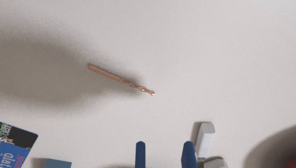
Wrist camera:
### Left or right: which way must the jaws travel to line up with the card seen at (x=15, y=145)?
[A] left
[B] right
[A]

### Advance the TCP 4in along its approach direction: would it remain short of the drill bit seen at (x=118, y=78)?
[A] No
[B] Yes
[A]

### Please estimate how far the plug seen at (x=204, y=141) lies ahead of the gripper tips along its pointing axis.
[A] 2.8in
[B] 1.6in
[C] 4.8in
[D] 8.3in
[B]

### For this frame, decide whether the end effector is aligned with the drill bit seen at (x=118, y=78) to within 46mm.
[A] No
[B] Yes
[B]

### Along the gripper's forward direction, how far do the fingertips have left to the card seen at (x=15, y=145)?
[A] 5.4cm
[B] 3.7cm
[A]

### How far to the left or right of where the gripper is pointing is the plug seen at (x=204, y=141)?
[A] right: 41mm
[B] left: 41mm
[A]

